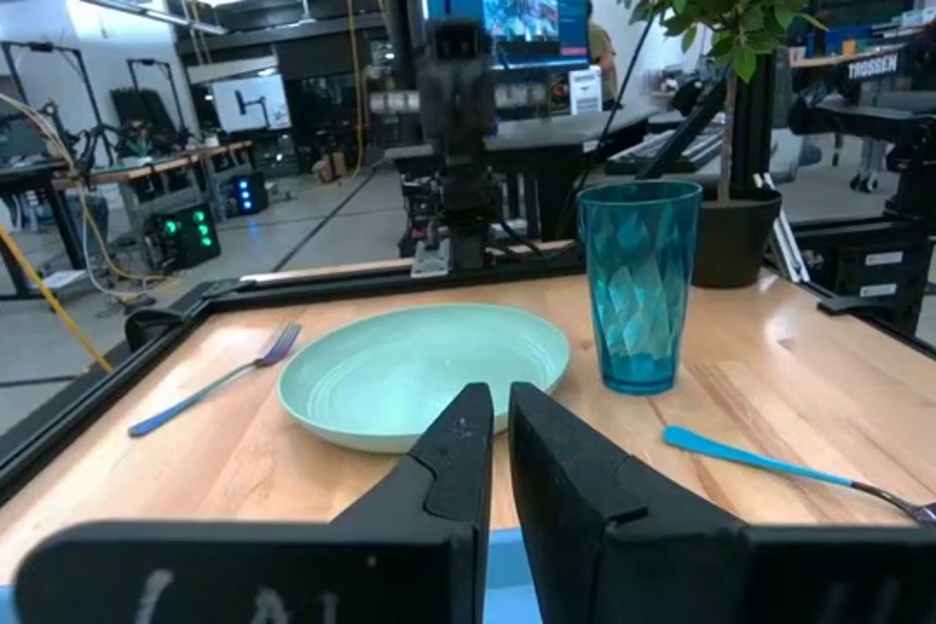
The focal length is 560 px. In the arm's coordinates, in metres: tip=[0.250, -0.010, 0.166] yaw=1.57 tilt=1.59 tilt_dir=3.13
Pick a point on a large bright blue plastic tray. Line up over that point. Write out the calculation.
Large bright blue plastic tray: at (507, 562)
Where the gripper would land: below the picture
Gap right in the picture ≈ 0.002 m
Gap up in the picture ≈ 0.138 m
Picture right, in the arm's axes = (cos(yaw), sin(yaw)) = (cos(1.57), sin(1.57)) = (0.001, 1.000)
Picture up, in the arm's axes = (-sin(yaw), cos(yaw)) = (-1.000, 0.001)
Move = gap right × picture right + gap up × picture up = 0.002 × (0.001, 1.000) + 0.138 × (-1.000, 0.001) = (-0.138, 0.002) m
New position = tip + move = (0.250, -0.010) + (-0.138, 0.002) = (0.112, -0.008) m
Distance to move = √((-0.138)² + 0.002²) = 0.138 m
Lined up already (within 0.02 m)? 0.138 ≥ 0.02, so no
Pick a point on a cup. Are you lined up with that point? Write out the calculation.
Cup: at (638, 215)
Where the gripper would land: below the picture
Gap right in the picture ≈ 0.121 m
Gap up in the picture ≈ 0.288 m
Picture right, in the arm's axes = (cos(yaw), sin(yaw)) = (cos(1.57), sin(1.57)) = (0.001, 1.000)
Picture up, in the arm's axes = (-sin(yaw), cos(yaw)) = (-1.000, 0.001)
Move = gap right × picture right + gap up × picture up = 0.121 × (0.001, 1.000) + 0.288 × (-1.000, 0.001) = (-0.288, 0.121) m
New position = tip + move = (0.250, -0.010) + (-0.288, 0.121) = (-0.038, 0.111) m
Distance to move = √((-0.288)² + 0.121²) = 0.312 m
Lined up (within 0.02 m)? 0.312 ≥ 0.02, so no
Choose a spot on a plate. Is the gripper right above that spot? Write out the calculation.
Plate: at (373, 380)
Where the gripper would land: below the picture
Gap right in the picture ≈ -0.095 m
Gap up in the picture ≈ 0.370 m
Picture right, in the arm's axes = (cos(yaw), sin(yaw)) = (cos(1.57), sin(1.57)) = (0.001, 1.000)
Picture up, in the arm's axes = (-sin(yaw), cos(yaw)) = (-1.000, 0.001)
Move = gap right × picture right + gap up × picture up = -0.095 × (0.001, 1.000) + 0.370 × (-1.000, 0.001) = (-0.370, -0.095) m
New position = tip + move = (0.250, -0.010) + (-0.370, -0.095) = (-0.120, -0.105) m
Distance to move = √((-0.370)² + (-0.095)²) = 0.382 m
Lined up (within 0.02 m)? 0.382 ≥ 0.02, so no
